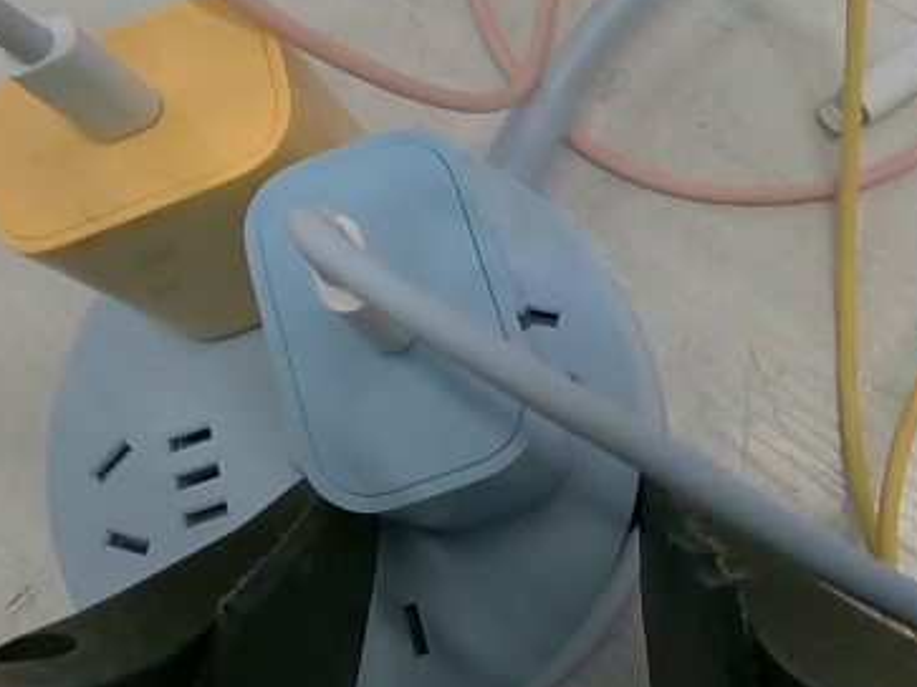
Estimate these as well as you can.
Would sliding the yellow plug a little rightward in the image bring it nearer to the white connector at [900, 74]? Yes.
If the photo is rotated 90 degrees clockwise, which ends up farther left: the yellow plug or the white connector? The yellow plug.
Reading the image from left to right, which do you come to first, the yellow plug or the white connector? The yellow plug.
